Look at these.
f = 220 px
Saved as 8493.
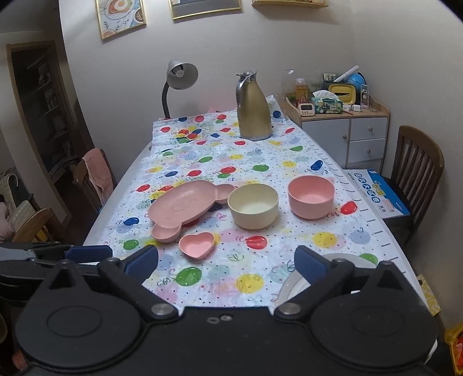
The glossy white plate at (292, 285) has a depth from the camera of 31.2 cm.
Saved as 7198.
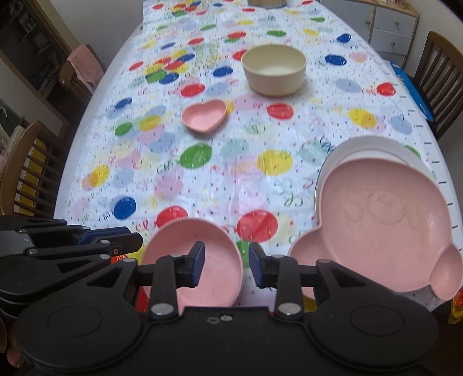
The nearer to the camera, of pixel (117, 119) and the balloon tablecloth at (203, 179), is the balloon tablecloth at (203, 179).
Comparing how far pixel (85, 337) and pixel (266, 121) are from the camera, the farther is pixel (266, 121).
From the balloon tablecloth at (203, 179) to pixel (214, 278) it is 13.6 cm.
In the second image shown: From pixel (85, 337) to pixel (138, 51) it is 76.0 cm.
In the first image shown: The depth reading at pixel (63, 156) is 270.1 cm.
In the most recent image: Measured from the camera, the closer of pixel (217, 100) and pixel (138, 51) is pixel (217, 100).
